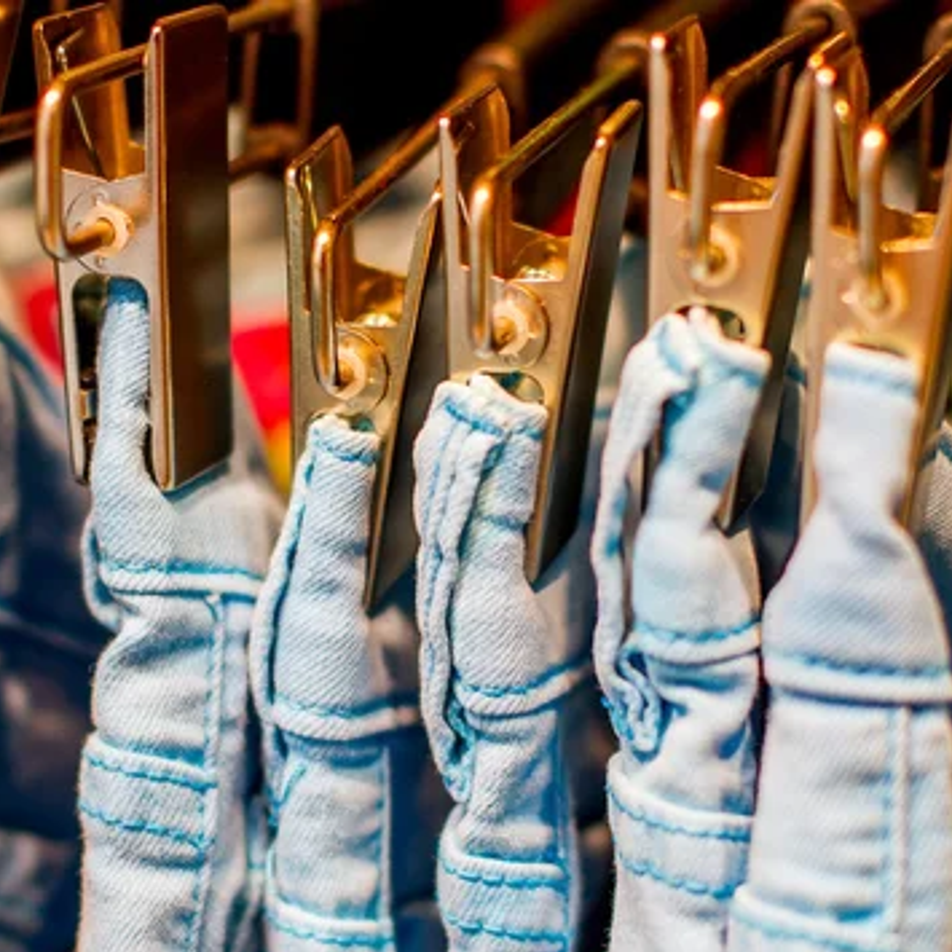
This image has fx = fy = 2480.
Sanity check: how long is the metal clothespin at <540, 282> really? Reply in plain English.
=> A ruler laid along the metal clothespin at <540, 282> would read about 5.7 cm.
